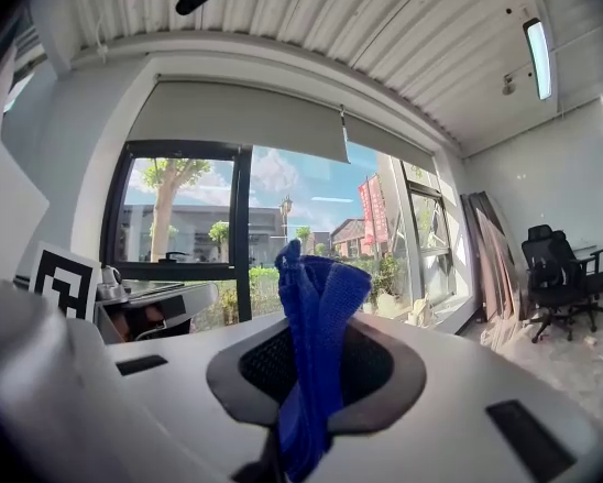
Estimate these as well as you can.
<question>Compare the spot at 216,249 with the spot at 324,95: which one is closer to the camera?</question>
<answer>Pretty sure it's the spot at 216,249.</answer>
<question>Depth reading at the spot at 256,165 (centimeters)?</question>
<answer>About 117.6 cm from the camera.</answer>
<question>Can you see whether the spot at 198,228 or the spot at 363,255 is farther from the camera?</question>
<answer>The spot at 363,255 is deeper.</answer>
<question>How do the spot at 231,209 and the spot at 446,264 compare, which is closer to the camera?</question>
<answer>The spot at 231,209 is nearer the lens.</answer>
